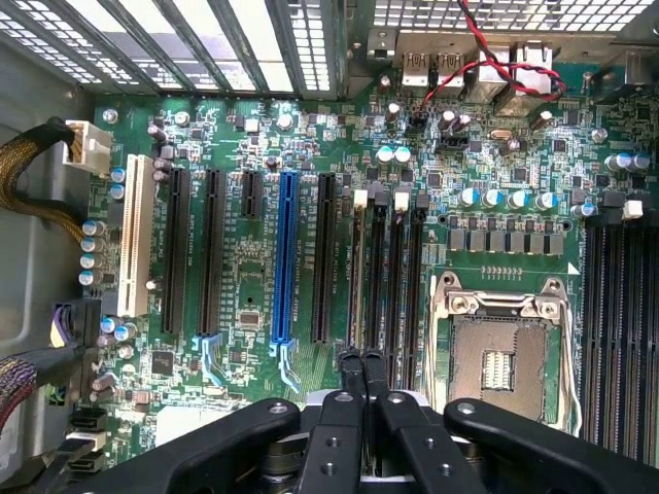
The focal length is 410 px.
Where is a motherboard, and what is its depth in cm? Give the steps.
Position in the image: (271, 236)
Edge pixels: (82, 277), (585, 252)
Apparent size = sqrt((585 - 82)^2 + (277 - 252)^2) = 504 px
Real size: about 27.1 cm
Distance from the camera = focal length * real size / apparent size = 410 * 27.1 / 504 = 22.0 cm
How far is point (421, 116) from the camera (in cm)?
20.2
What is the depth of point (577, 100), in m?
0.22
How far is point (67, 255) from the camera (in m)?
0.22
